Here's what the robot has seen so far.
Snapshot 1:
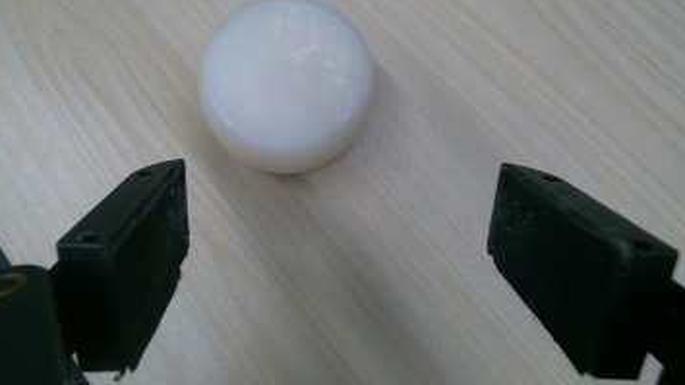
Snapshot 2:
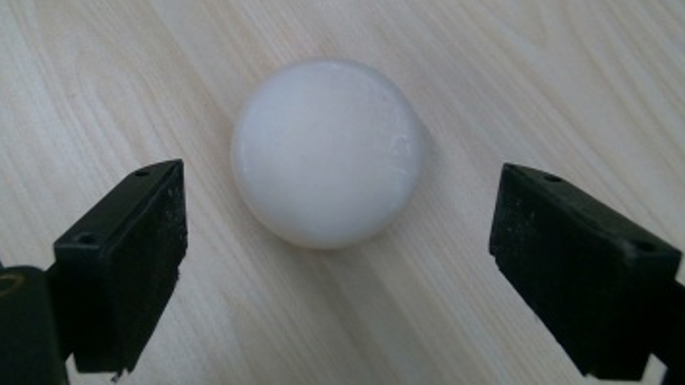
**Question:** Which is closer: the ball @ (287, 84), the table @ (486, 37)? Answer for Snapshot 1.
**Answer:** The ball

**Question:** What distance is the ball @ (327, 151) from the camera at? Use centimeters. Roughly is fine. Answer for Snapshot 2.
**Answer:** ~14 centimetres

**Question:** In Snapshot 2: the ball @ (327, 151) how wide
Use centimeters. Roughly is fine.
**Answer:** ~6 centimetres

